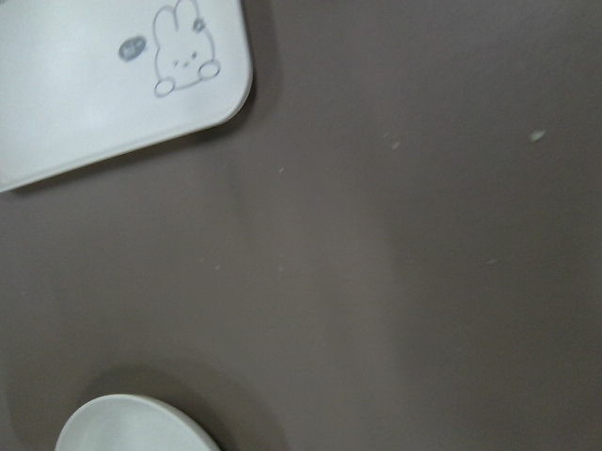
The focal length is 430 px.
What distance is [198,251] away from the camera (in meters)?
0.331

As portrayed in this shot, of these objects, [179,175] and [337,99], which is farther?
[179,175]

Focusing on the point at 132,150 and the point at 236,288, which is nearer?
the point at 236,288

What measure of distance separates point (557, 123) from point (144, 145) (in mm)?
275

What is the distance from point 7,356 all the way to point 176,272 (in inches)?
9.28

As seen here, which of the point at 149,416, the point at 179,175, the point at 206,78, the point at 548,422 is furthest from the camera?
the point at 149,416

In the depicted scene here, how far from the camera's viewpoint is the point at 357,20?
27.1 centimetres

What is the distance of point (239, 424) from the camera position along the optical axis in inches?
13.03

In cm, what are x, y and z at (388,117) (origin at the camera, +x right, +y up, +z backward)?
(5.3, 6.6, -26.9)

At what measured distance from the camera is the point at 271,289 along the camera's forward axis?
310 mm

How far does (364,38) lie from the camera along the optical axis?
0.270 meters

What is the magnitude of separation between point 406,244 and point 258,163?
0.383ft

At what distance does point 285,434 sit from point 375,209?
0.583ft

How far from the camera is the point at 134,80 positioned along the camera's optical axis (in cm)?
33.1

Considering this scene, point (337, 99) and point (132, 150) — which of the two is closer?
point (337, 99)

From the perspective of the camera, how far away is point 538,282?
0.803 feet

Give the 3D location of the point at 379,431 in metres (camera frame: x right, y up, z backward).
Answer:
(0.051, -0.138, -0.289)

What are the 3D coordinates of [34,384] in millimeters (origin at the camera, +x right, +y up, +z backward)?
(-259, -156, -419)

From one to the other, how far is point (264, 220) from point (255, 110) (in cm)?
7.7

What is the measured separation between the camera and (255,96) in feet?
0.993

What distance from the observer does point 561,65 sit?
231 mm

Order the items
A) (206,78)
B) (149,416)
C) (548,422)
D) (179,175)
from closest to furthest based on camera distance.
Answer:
(548,422)
(206,78)
(179,175)
(149,416)

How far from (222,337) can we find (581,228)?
246mm
